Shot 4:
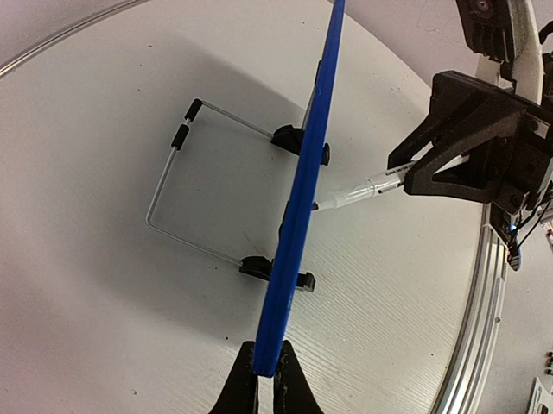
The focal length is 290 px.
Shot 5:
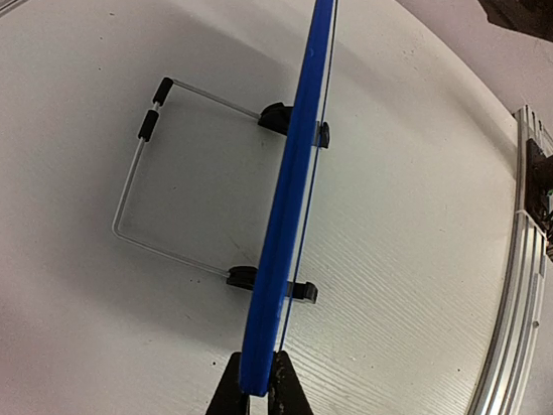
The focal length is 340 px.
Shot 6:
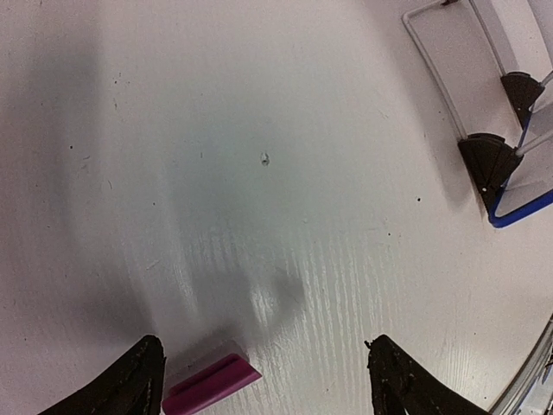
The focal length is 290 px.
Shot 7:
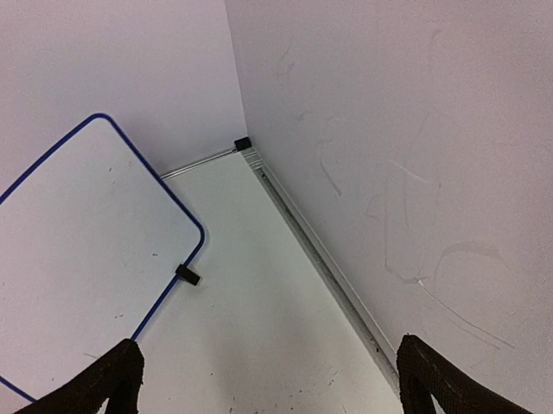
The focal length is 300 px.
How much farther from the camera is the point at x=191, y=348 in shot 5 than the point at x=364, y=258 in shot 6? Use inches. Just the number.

3.9

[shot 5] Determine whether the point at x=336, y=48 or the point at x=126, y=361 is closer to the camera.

point at x=126, y=361

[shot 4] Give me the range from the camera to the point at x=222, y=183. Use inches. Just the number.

11.8

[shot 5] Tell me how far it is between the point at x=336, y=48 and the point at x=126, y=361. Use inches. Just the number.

17.1

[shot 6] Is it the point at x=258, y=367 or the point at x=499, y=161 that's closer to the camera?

point at x=258, y=367

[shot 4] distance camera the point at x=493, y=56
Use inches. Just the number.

4.7

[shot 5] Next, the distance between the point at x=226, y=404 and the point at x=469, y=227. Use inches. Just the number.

17.1

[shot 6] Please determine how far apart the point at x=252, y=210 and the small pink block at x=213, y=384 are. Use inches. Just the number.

2.9

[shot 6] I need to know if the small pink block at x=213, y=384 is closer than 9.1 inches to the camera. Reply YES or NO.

YES

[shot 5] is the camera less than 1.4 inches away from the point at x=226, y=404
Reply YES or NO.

NO

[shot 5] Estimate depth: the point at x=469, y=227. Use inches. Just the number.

16.1

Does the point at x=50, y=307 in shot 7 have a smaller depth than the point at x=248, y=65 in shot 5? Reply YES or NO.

YES

